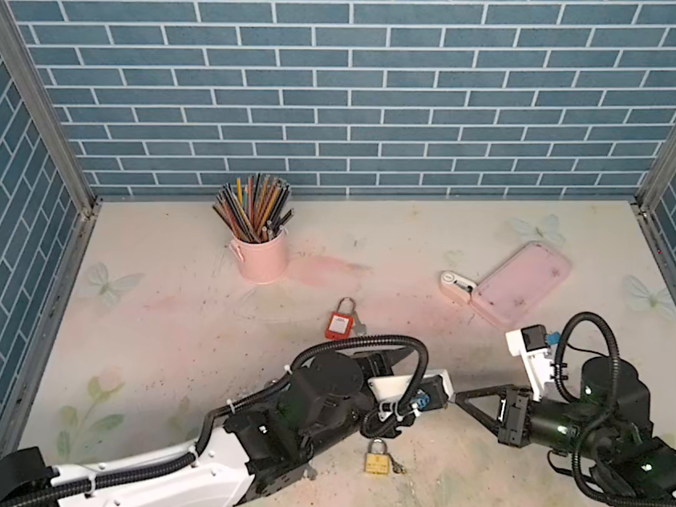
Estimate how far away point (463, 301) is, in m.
1.062
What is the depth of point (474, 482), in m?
0.873
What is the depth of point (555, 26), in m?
0.978
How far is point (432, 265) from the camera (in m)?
1.125
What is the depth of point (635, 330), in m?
1.054
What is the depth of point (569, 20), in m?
0.969
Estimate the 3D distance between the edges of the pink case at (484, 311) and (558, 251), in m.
0.206
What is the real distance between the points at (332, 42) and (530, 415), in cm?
66.8
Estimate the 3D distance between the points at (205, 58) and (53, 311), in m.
0.551
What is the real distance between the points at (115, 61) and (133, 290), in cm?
40.6
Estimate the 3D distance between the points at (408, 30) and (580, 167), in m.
0.491
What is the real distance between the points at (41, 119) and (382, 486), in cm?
88.6
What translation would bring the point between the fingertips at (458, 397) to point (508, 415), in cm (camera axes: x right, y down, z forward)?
5.1, 0.9, -5.6
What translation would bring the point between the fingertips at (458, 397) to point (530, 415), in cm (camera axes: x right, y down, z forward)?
7.3, 0.3, -7.3
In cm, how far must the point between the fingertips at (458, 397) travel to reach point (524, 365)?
10.5
